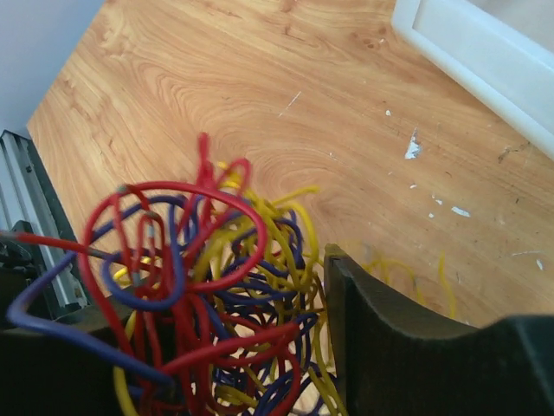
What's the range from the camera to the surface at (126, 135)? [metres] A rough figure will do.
0.36 metres
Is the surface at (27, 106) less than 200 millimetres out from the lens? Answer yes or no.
no
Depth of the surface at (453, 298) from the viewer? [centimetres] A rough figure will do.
17 centimetres
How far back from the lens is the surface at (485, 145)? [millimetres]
176 millimetres
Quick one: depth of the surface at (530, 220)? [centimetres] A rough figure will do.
16 centimetres
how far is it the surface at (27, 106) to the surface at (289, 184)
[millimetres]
497 millimetres
